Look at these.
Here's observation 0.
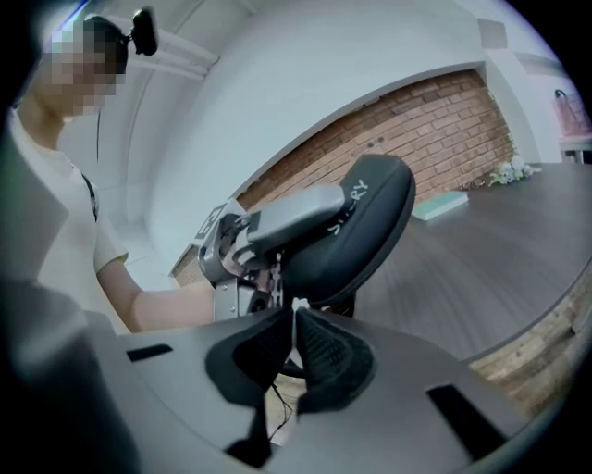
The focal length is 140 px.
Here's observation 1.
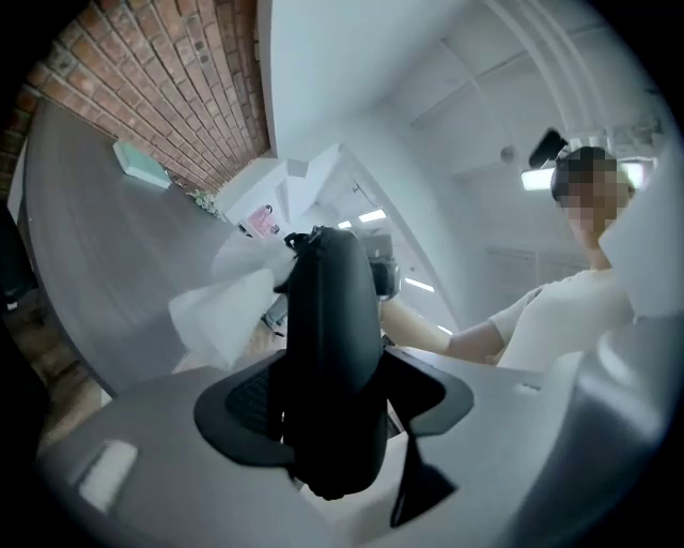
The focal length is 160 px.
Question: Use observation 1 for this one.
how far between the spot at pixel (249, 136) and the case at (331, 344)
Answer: 143.2 cm

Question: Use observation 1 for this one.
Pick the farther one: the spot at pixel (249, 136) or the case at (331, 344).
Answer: the spot at pixel (249, 136)

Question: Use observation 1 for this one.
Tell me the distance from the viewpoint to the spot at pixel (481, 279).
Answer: 257.9 cm

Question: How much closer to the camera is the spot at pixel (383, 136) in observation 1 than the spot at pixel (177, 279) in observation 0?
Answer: 110.6 cm

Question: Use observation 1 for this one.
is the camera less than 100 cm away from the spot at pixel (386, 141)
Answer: no

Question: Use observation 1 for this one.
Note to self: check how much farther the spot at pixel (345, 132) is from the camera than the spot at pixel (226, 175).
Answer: 37.6 cm

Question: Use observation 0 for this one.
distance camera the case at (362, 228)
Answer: 10.0 cm

